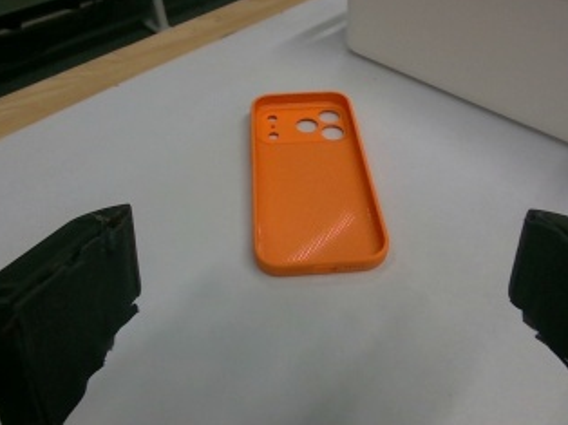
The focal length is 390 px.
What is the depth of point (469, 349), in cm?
18.7
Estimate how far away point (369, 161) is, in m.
0.27
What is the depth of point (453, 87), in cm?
31.2
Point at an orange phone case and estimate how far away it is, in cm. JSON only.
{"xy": [315, 185], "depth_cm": 25.6}
